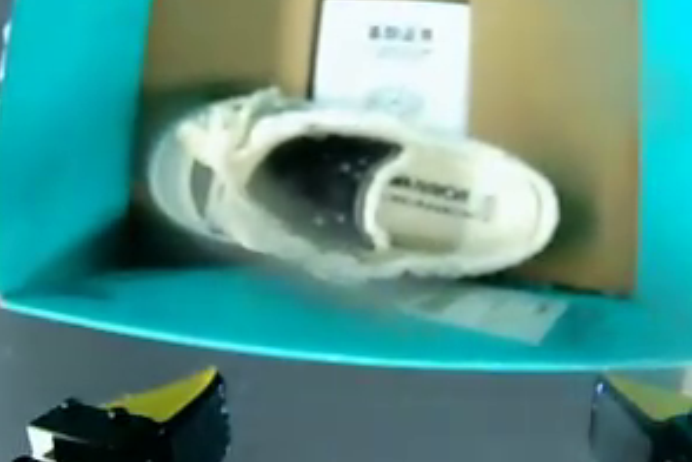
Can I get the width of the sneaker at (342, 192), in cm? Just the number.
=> 8.5
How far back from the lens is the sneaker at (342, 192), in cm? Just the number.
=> 26.9
